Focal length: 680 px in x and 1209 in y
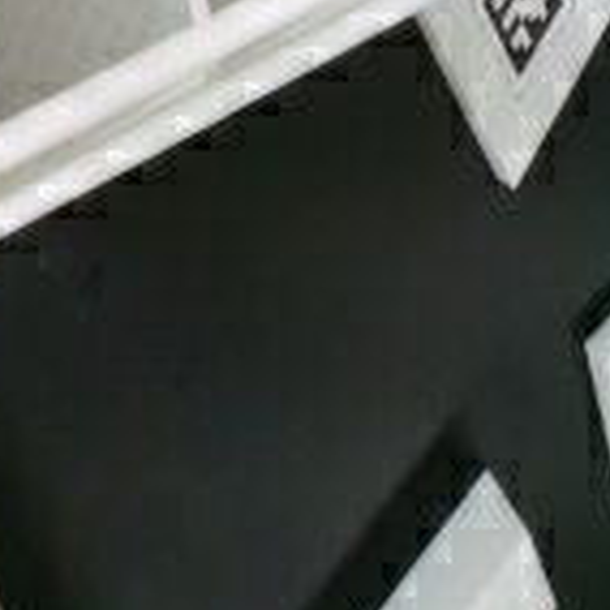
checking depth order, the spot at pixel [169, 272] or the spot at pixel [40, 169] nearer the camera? The spot at pixel [40, 169].
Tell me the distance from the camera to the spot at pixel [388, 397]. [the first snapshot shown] 247 mm.
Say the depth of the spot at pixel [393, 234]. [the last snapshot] 238 mm.
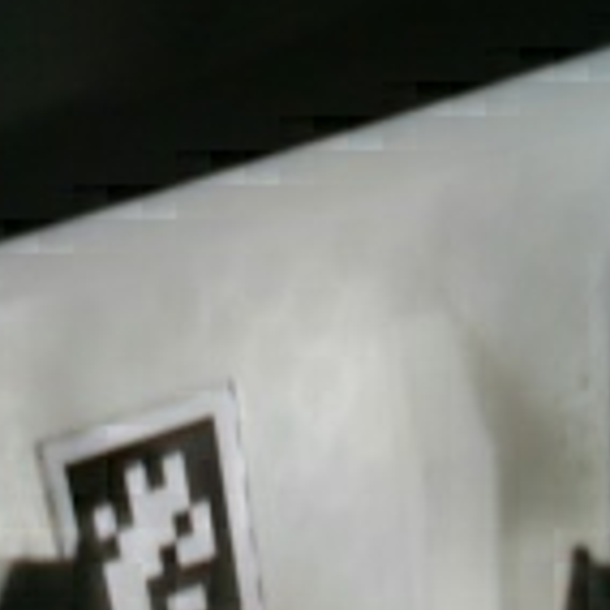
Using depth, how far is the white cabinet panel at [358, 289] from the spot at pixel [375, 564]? 24 mm.
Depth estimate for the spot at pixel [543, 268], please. 87 mm.
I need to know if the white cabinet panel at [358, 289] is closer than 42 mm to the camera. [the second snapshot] No.
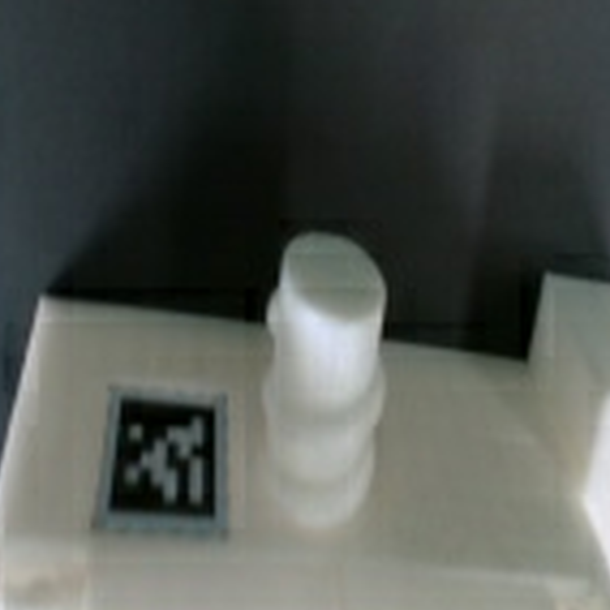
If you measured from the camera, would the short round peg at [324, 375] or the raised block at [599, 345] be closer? The short round peg.
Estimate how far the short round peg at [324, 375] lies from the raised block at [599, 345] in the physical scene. 70 mm.
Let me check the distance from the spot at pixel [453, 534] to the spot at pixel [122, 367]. 72 mm.
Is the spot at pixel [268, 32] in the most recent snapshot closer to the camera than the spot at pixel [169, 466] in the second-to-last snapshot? No.
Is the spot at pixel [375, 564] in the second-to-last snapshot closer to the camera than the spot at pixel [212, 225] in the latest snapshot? Yes.
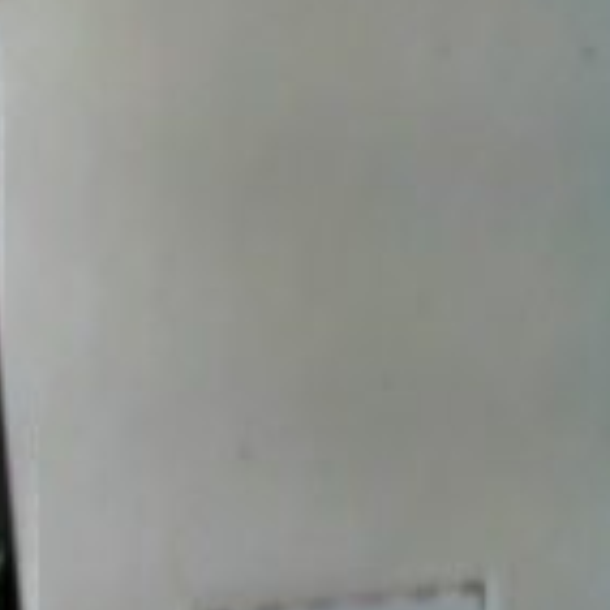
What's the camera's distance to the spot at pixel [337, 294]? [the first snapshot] 237 mm.
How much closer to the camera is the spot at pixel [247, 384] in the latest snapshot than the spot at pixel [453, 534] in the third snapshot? 73 mm.
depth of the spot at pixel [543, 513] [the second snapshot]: 97 mm.
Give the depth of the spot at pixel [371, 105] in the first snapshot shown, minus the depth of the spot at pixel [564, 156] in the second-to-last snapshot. 67 mm.
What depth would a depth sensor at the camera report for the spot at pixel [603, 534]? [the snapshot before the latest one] 157 mm.
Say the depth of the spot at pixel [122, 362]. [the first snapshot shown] 225 mm.
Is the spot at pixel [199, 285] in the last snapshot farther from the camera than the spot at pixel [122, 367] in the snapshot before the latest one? No.
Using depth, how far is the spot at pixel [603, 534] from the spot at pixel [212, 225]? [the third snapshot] 97 mm.
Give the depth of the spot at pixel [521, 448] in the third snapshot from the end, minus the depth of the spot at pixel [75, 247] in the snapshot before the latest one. -60 mm.
